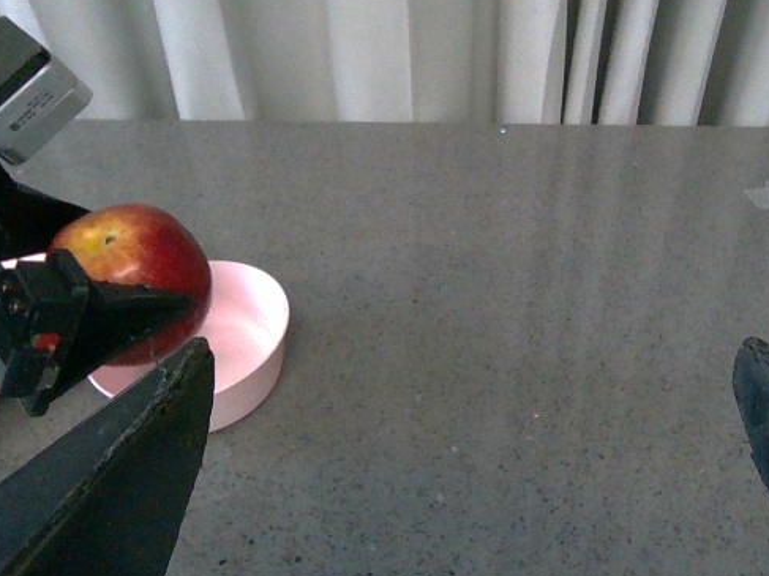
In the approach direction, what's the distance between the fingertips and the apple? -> approximately 16.5 centimeters
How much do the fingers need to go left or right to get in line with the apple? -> left: 14.2 centimeters
